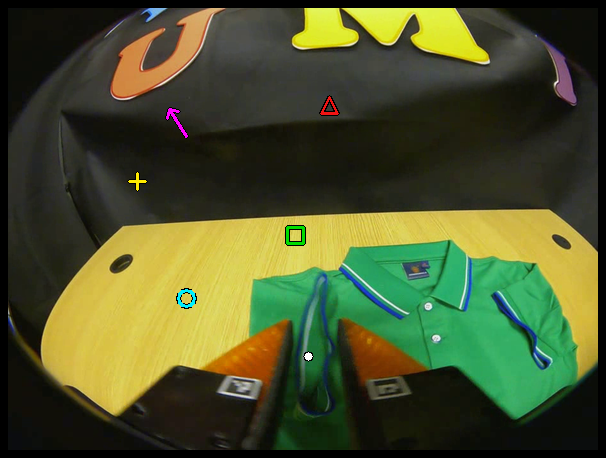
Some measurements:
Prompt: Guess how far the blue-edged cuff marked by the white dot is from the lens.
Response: 0.137 m.

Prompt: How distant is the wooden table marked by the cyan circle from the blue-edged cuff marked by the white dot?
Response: 0.160 m.

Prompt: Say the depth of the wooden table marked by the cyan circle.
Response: 0.203 m.

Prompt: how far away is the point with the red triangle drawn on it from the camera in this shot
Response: 0.255 m.

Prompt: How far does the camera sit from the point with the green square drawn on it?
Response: 0.307 m.

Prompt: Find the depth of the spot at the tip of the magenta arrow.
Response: 0.247 m.

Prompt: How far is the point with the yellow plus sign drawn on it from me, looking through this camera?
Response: 0.338 m.

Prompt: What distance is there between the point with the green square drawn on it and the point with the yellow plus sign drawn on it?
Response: 0.389 m.

